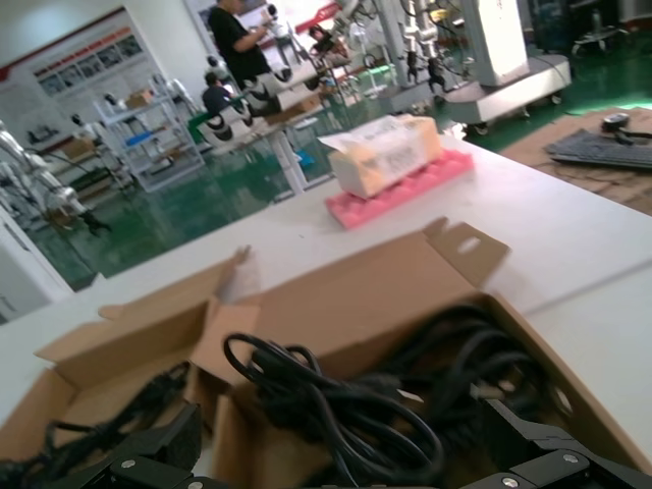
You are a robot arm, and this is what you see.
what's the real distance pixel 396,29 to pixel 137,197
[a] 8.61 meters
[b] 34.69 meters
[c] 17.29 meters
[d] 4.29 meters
d
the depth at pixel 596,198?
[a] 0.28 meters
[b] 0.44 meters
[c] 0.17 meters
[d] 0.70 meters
b
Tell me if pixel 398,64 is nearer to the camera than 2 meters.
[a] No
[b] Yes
a
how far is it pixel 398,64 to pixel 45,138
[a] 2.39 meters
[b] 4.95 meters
b
